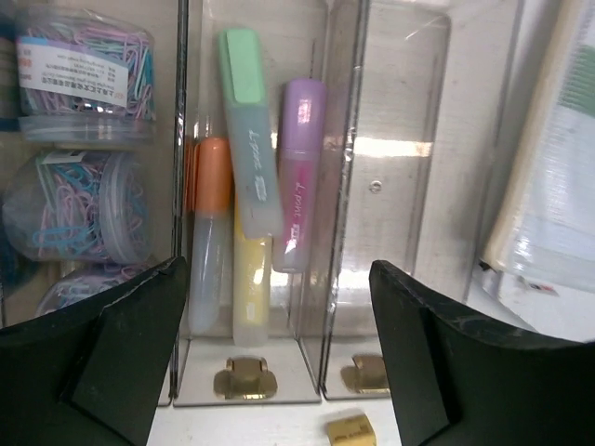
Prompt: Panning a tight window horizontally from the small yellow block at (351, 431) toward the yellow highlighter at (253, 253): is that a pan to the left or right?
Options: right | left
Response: left

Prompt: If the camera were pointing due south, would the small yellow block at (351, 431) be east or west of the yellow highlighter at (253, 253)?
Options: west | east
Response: west

